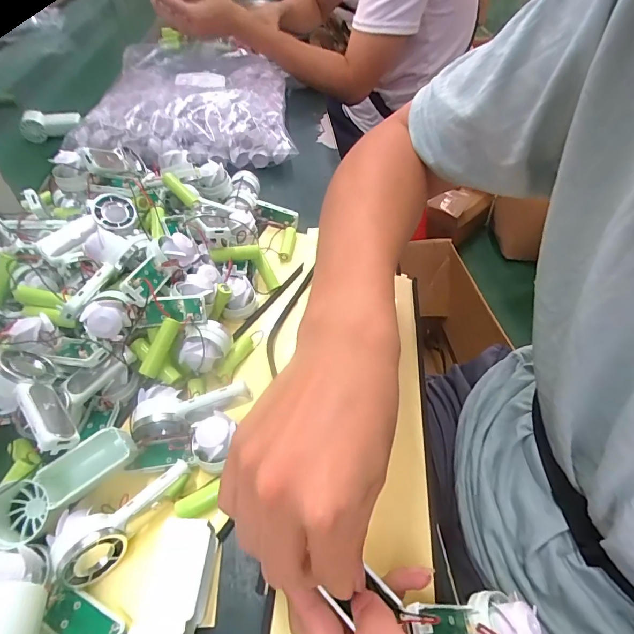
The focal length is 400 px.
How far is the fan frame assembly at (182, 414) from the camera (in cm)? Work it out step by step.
Endpoints: (130, 420), (251, 399)
Real span ~ 9.8 cm
Apparent span = sqrt((251 - 130)**2 + (420 - 399)**2) = 123 px
Depth = focal length * real span / apparent span = 400 * 9.8 / 123 = 31.9 cm
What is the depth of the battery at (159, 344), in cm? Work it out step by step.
Endpoints: (174, 319), (146, 377)
Real span ~ 5.3 cm
Apparent span = sqrt((174 - 146)**2 + (377 - 319)**2) = 64 px
Depth = focal length * real span / apparent span = 400 * 5.3 / 64 = 33.1 cm
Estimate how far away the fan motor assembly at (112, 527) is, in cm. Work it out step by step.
Endpoints: (179, 460), (79, 588)
Real span ~ 11.0 cm
Apparent span = sqrt((179 - 79)**2 + (588 - 460)**2) = 162 px
Depth = focal length * real span / apparent span = 400 * 11.0 / 162 = 27.2 cm
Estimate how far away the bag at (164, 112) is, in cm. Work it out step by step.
Endpoints: (62, 144), (296, 149)
Real span ~ 38.3 cm
Apparent span = sqrt((296 - 62)**2 + (149 - 144)**2) = 234 px
Depth = focal length * real span / apparent span = 400 * 38.3 / 234 = 65.5 cm
